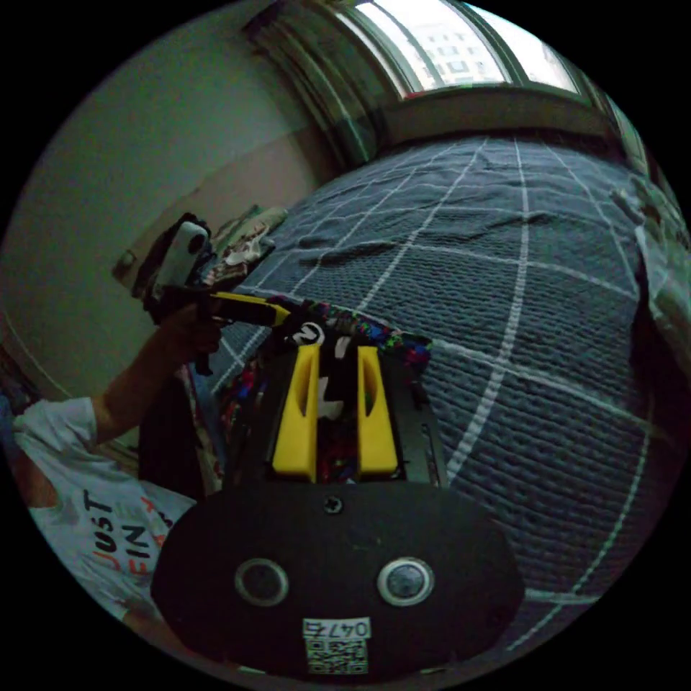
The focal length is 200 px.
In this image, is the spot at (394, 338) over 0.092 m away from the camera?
yes
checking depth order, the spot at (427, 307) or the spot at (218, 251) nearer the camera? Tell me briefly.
The spot at (427, 307) is nearer the lens.
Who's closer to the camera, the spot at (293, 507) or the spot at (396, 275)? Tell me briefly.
It looks like the spot at (293, 507) is nearer.
